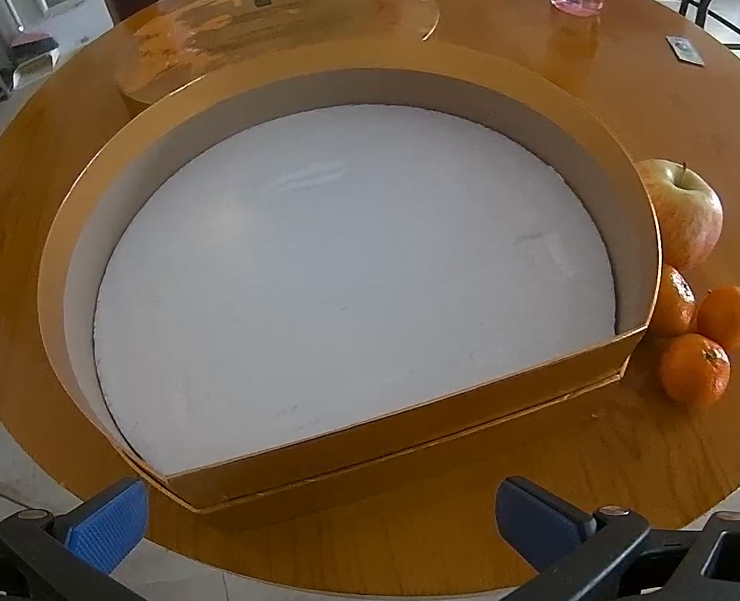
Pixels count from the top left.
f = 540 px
Operator: Tell me the distance from the camera to pixel (631, 114).
Robot: 445 mm
Operator: Camera distance of pixel (444, 128)?
Robot: 399 mm
Operator: Relative to the camera, is pixel (679, 373) farther off than pixel (135, 241)? (yes/no)
Robot: no
Operator: which one closer to camera, pixel (729, 413) or pixel (381, 198)?
Robot: pixel (729, 413)
